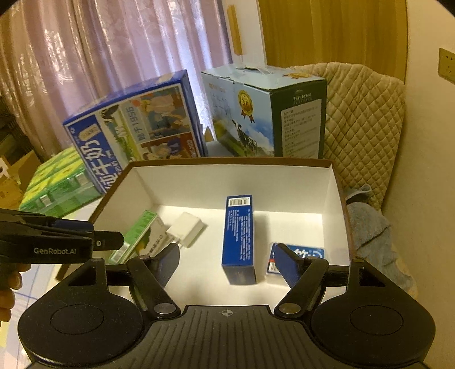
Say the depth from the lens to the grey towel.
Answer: About 505mm.
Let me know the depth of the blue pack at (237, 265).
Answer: About 246mm.
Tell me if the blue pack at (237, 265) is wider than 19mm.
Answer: Yep.
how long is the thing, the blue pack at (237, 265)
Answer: About 130mm.
